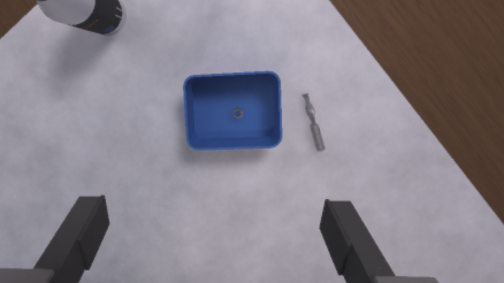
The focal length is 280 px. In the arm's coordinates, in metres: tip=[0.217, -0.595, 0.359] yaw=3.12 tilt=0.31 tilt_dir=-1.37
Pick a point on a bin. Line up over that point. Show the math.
Bin: at (222, 105)
Spot straight below the gripper: (229, 116)
Error right in the picture ~ -0.011 m
Error up in the picture ~ 0.016 m
Picture right, in the arm's axes = (cos(yaw), sin(yaw)) = (cos(3.12), sin(3.12)) = (-1.000, 0.022)
Picture up, in the arm's axes = (-sin(yaw), cos(yaw)) = (-0.022, -1.000)
Move = error right * picture right + error up * picture up = -0.011 * (-1.000, 0.022) + 0.016 * (-0.022, -1.000) = (0.011, -0.016) m
New position = tip + move = (0.217, -0.595) + (0.011, -0.016) = (0.228, -0.611) m
Distance to move = sqrt(0.011**2 + (-0.016)**2) = 0.019 m
Already lined up (within 0.02 m)? 0.019 < 0.02, so yes
